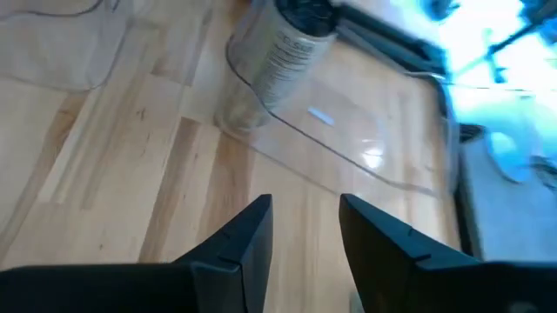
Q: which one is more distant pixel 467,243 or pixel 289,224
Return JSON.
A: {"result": "pixel 467,243"}
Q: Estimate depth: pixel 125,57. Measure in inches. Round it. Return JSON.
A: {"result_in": 12}
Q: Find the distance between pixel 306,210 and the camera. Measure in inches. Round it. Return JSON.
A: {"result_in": 13}
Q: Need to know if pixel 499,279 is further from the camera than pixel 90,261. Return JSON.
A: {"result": false}
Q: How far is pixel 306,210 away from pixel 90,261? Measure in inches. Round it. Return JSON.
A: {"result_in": 8}
